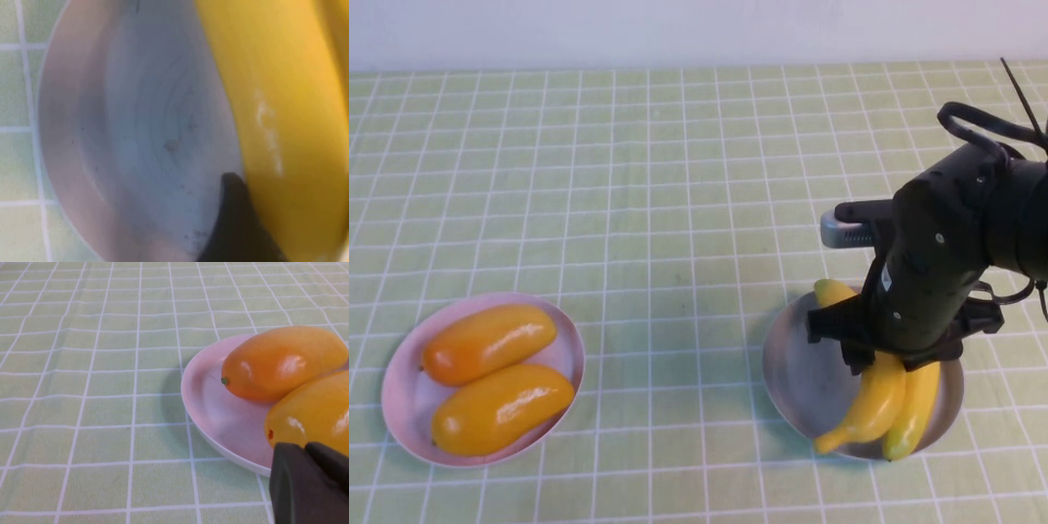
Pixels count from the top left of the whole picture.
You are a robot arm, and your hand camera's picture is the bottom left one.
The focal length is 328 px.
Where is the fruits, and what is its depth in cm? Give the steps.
Pixel: (283, 362)
Opposite edges: (226, 389), (332, 333)
Apparent size = sqrt((332 - 226)**2 + (389 - 333)**2) = 120 px
True size ~ 10.3 cm
Depth = focal length * true size / apparent size = 328 * 10.3 / 120 = 28.2 cm
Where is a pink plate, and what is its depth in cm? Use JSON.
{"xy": [210, 410], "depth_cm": 29.2}
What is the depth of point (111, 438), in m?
0.28
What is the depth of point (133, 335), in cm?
39.1
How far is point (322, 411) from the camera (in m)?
0.22
